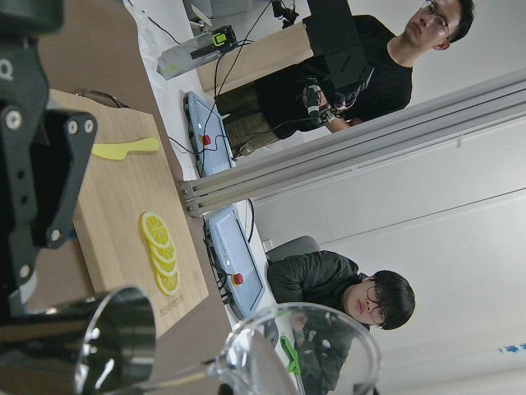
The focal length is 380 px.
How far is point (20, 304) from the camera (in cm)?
13.8
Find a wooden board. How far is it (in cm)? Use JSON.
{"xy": [119, 189], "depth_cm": 50.9}
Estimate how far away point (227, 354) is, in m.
0.121
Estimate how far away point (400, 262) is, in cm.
252.9
